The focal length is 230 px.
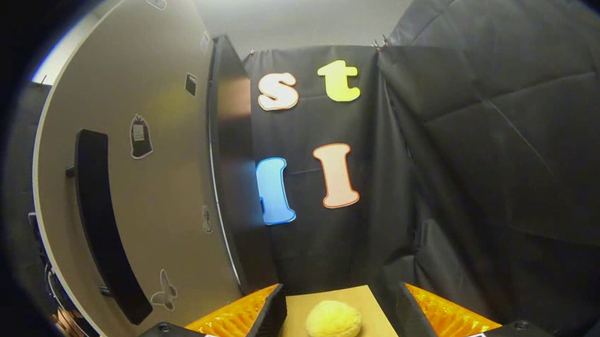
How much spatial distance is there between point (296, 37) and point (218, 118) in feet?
3.44

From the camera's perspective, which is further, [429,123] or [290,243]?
[290,243]

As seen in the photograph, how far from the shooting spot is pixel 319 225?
92.1 cm

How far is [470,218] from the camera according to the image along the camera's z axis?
532mm

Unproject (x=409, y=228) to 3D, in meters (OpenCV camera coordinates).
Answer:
(0.472, 0.293, 0.862)

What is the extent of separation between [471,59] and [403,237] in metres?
0.83

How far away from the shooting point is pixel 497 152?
1.274ft

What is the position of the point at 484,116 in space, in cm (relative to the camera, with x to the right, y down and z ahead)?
(45.1, -16.8, 41.5)

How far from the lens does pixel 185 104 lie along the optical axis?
325 millimetres

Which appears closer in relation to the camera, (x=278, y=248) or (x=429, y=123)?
(x=429, y=123)

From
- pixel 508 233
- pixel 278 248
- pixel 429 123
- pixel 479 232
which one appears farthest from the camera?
pixel 278 248

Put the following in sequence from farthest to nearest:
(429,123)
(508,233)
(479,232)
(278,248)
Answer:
(278,248) > (429,123) > (479,232) > (508,233)

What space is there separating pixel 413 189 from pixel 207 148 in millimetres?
829

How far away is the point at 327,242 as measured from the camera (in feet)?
2.99

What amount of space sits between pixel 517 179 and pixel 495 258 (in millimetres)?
289

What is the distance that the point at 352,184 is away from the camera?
37.44 inches

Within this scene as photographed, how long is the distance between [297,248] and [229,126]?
25.86 inches

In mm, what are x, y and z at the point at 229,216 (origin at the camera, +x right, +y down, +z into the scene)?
(-137, 99, 405)

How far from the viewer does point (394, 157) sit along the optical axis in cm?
92.8

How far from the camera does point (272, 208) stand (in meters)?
0.90

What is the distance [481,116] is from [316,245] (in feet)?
2.70

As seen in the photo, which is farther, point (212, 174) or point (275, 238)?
point (275, 238)

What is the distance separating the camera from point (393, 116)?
37.69 inches
